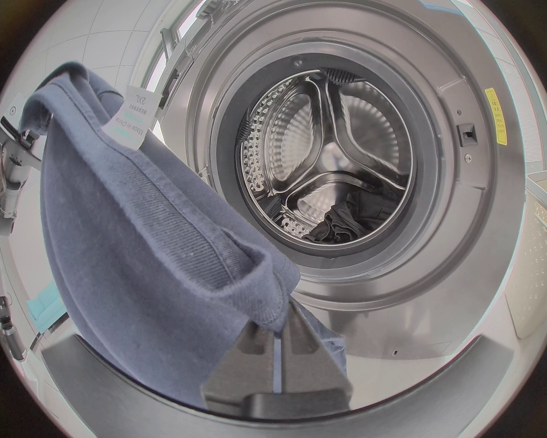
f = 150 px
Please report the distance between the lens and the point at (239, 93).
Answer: 0.161m from the camera.
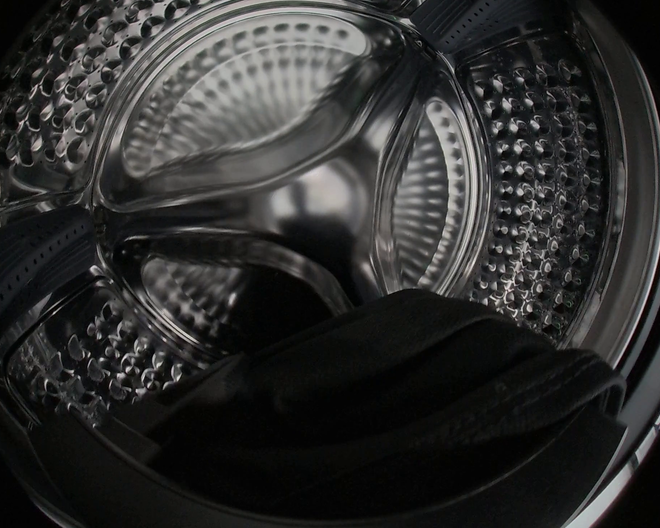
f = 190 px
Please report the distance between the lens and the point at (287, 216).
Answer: 0.149m from the camera.
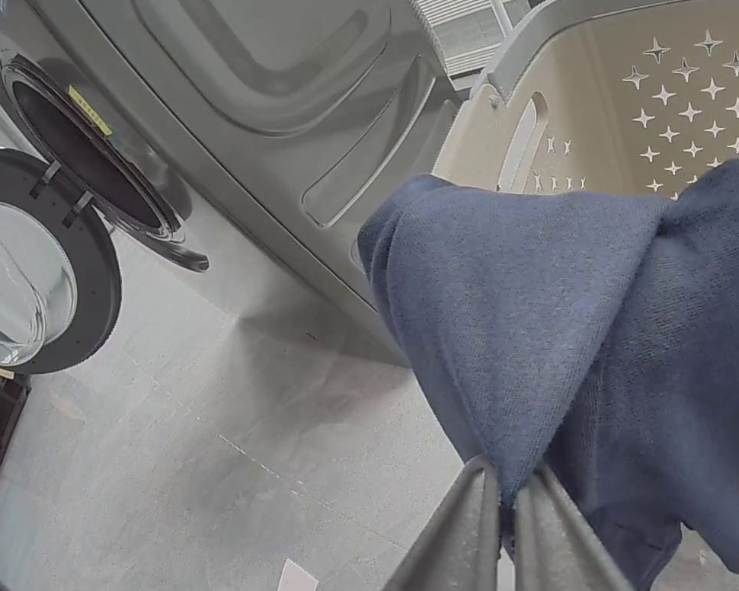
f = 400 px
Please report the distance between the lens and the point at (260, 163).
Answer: 0.359m from the camera.
